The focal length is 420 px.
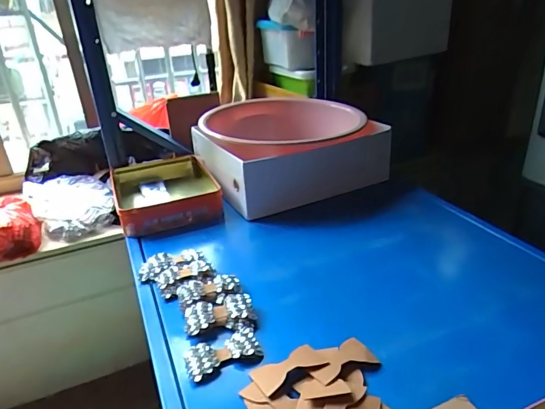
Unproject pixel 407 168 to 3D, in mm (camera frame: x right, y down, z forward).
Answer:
(487, -129, 1512)

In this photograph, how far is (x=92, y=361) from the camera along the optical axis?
4.238ft

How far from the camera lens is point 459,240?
73.7 cm

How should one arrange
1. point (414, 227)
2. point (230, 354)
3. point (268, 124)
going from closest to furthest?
point (230, 354), point (414, 227), point (268, 124)

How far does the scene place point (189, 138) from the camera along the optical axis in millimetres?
1084

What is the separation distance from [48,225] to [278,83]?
85.2 cm

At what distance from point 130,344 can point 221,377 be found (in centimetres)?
94.7

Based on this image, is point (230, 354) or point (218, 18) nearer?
point (230, 354)

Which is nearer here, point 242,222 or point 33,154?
point 242,222

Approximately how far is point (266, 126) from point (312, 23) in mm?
365

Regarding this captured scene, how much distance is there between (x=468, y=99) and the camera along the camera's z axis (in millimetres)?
1336

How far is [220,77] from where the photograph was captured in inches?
65.60

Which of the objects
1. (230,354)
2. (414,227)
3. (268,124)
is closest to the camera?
(230,354)

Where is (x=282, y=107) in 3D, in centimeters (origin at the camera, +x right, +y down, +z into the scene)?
(2.6, -25.6, 111.0)

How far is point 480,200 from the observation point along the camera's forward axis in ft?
4.50

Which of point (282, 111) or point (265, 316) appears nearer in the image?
point (265, 316)

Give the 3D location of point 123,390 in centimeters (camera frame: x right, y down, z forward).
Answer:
(-45.2, 56.5, 127.5)

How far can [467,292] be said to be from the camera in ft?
1.98

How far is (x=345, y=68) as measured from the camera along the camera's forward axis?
54.63 inches

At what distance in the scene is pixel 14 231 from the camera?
105.6 cm

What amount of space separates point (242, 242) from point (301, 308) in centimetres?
20.9

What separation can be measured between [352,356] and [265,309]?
152 mm

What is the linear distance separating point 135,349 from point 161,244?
697 mm
